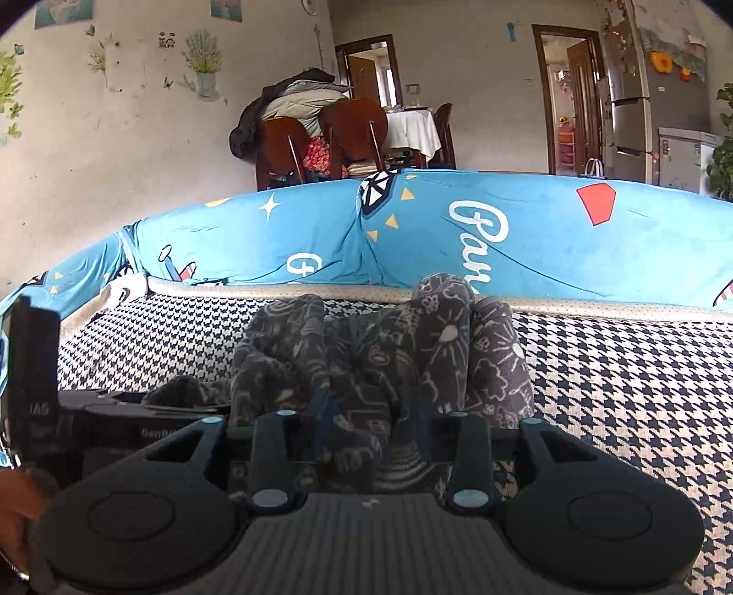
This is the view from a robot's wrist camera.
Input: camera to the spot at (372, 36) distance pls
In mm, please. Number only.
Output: 3094
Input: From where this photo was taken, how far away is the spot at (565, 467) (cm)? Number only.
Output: 6.0
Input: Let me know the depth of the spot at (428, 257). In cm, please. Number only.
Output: 47.8
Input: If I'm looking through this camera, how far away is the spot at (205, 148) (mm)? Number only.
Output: 1443
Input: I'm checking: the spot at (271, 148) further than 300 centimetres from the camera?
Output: no
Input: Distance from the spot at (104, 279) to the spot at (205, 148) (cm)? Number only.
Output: 110.4
